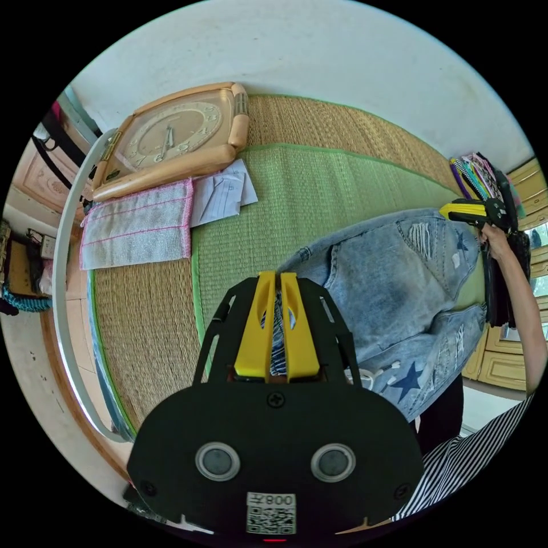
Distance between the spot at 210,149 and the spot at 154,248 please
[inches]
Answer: 7 in
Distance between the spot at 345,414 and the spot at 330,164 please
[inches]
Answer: 16 in
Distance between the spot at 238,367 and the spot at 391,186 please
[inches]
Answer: 19 in
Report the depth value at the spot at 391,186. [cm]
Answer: 31 cm
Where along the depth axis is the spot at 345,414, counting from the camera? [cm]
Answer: 4 cm
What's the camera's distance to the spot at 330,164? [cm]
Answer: 29 cm
